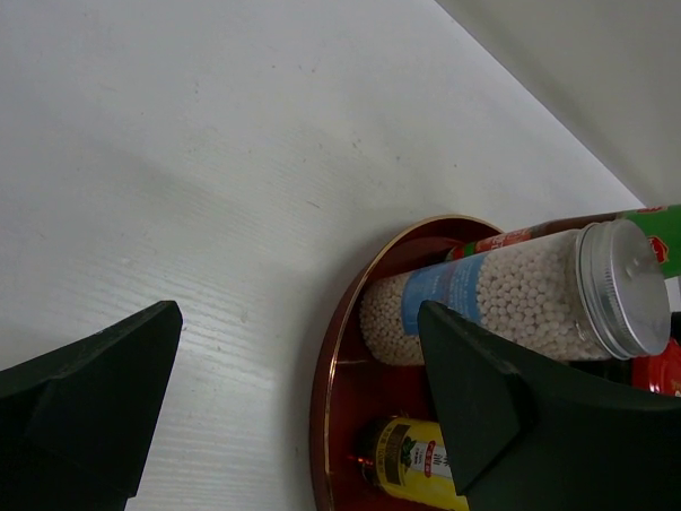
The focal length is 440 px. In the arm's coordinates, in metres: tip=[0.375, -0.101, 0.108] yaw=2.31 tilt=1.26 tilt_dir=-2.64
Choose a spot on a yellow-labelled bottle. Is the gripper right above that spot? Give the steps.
Yellow-labelled bottle: pixel (401, 452)
Going straight down, the gripper lands at: (191, 339)
Offset right in the image ~ 0.105 m
Offset up in the image ~ -0.056 m
Image right, in the arm's axes = (cos(yaw), sin(yaw)) = (cos(2.31), sin(2.31)) = (-0.674, 0.739)
Image up, in the arm's axes = (-sin(yaw), cos(yaw)) = (-0.739, -0.674)
Move = offset right * image right + offset up * image up = 0.105 * (-0.674, 0.739) + (-0.056) * (-0.739, -0.674) = (-0.029, 0.115) m
New position = tip + move = (0.375, -0.101) + (-0.029, 0.115) = (0.346, 0.014) m
Length of the move = sqrt((-0.029)**2 + 0.115**2) = 0.119 m
Lined up (within 0.02 m)? 0.119 >= 0.02, so no
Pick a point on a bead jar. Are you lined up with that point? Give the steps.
Bead jar: pixel (576, 294)
Going straight down, the gripper lands at: (191, 339)
Offset right in the image ~ 0.101 m
Offset up in the image ~ 0.010 m
Image right, in the arm's axes = (cos(yaw), sin(yaw)) = (cos(2.31), sin(2.31)) = (-0.674, 0.739)
Image up, in the arm's axes = (-sin(yaw), cos(yaw)) = (-0.739, -0.674)
Move = offset right * image right + offset up * image up = 0.101 * (-0.674, 0.739) + 0.010 * (-0.739, -0.674) = (-0.075, 0.068) m
New position = tip + move = (0.375, -0.101) + (-0.075, 0.068) = (0.300, -0.033) m
Length of the move = sqrt((-0.075)**2 + 0.068**2) = 0.101 m
Lined up (within 0.02 m)? 0.101 >= 0.02, so no
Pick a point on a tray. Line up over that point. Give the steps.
Tray: pixel (358, 390)
Going straight down, the gripper lands at: (191, 339)
Offset right in the image ~ 0.107 m
Offset up in the image ~ -0.024 m
Image right, in the arm's axes = (cos(yaw), sin(yaw)) = (cos(2.31), sin(2.31)) = (-0.674, 0.739)
Image up, in the arm's axes = (-sin(yaw), cos(yaw)) = (-0.739, -0.674)
Move = offset right * image right + offset up * image up = 0.107 * (-0.674, 0.739) + (-0.024) * (-0.739, -0.674) = (-0.054, 0.095) m
New position = tip + move = (0.375, -0.101) + (-0.054, 0.095) = (0.321, -0.006) m
Length of the move = sqrt((-0.054)**2 + 0.095**2) = 0.109 m
Lined up already (within 0.02 m)? 0.109 >= 0.02, so no
